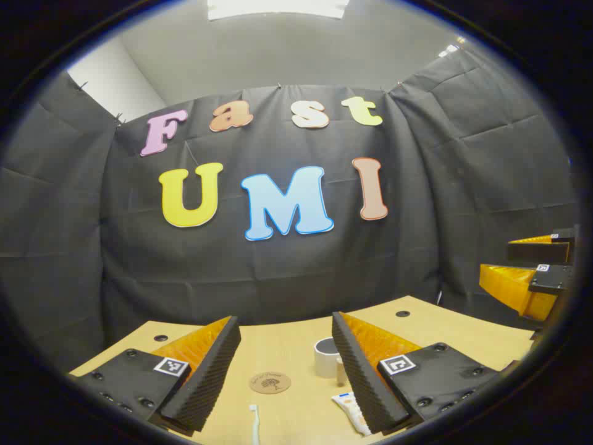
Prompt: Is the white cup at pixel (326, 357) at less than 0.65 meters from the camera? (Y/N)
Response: Y

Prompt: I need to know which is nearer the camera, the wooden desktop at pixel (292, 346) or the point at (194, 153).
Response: the wooden desktop at pixel (292, 346)

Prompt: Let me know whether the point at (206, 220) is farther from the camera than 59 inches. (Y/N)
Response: N

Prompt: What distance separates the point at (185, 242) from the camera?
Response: Close to 831 millimeters.

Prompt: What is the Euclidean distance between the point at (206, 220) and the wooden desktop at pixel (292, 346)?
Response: I'd say 714 millimeters.

